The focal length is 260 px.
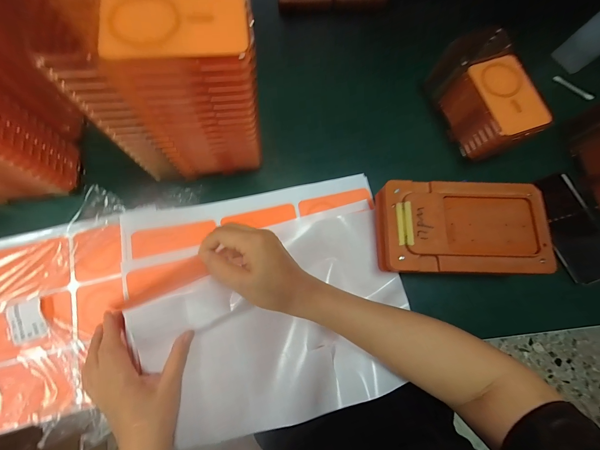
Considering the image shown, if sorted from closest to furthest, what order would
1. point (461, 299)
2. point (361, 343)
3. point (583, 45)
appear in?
point (361, 343) < point (461, 299) < point (583, 45)

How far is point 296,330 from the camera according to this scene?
1.108 feet

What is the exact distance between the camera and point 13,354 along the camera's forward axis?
0.315 m

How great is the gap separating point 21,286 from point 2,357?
8.6cm

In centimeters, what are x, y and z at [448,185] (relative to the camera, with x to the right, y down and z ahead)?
(18.9, -5.1, 32.6)

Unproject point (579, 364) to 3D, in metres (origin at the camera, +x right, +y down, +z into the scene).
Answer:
(1.170, 0.586, 1.069)

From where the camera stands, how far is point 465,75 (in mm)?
357

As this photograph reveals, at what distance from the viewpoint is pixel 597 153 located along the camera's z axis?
0.388 meters

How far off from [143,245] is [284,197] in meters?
0.219

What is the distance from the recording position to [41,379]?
12.14 inches

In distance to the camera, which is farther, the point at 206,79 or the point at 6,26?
the point at 6,26

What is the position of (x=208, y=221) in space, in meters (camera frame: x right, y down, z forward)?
(-0.130, -0.005, 0.362)

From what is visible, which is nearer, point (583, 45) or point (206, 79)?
point (206, 79)

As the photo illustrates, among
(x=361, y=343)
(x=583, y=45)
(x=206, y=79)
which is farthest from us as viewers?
(x=583, y=45)

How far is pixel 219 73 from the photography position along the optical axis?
0.214 m

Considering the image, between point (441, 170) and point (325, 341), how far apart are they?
0.347 meters

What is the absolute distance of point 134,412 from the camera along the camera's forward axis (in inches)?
10.51

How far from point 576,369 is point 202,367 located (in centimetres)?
154.1

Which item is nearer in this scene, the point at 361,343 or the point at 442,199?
the point at 361,343

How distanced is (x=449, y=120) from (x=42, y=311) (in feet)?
2.057

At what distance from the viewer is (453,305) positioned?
370 millimetres

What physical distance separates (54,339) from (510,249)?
0.575m

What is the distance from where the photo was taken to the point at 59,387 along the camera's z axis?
1.004ft
